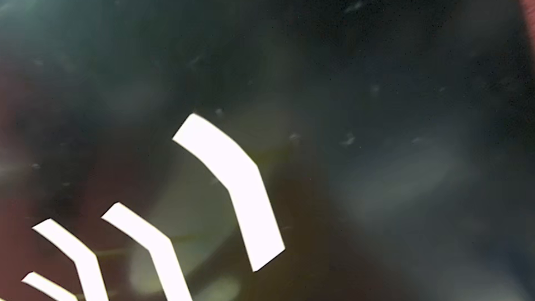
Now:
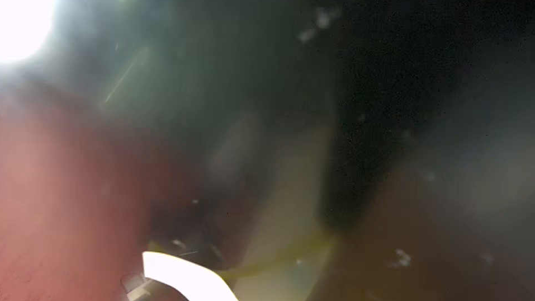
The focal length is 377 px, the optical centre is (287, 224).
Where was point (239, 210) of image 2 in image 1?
[271, 90]
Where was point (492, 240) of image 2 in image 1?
[392, 130]
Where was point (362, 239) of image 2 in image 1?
[332, 121]
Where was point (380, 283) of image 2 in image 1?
[331, 156]
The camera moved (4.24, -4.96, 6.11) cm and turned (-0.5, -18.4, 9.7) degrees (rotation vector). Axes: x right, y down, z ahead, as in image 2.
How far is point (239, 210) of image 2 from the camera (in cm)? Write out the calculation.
Match in image 1: (271, 90)
Lens distortion: small, but non-square pixels can throw off triangulation
Depth ≈ 8.2 cm
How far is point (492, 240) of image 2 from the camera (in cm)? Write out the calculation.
Match in image 1: (392, 130)
Lens distortion: small, but non-square pixels can throw off triangulation
Depth ≈ 6.9 cm
